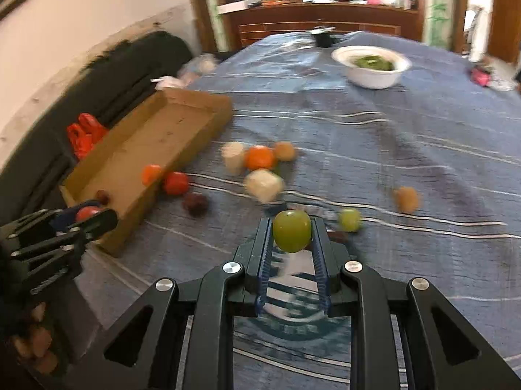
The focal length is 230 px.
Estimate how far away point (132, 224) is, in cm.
22.4
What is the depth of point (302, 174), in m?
0.266
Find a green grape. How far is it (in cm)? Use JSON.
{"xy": [292, 231], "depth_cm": 11.1}
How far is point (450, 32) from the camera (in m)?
0.896
